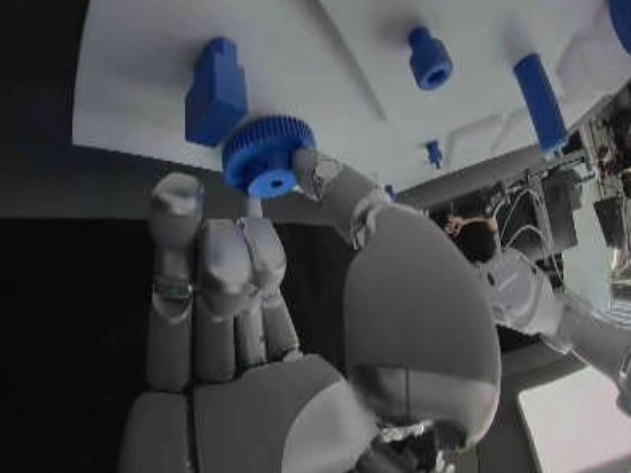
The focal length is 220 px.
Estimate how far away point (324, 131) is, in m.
0.14
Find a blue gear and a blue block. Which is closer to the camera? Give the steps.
Blue gear: pixel (259, 156), depth ≈ 11.7 cm
Blue block: pixel (216, 100), depth ≈ 5.4 cm
Comparison: 5.4 < 11.7
Closer: blue block
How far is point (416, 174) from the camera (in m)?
0.27
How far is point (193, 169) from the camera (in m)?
0.14
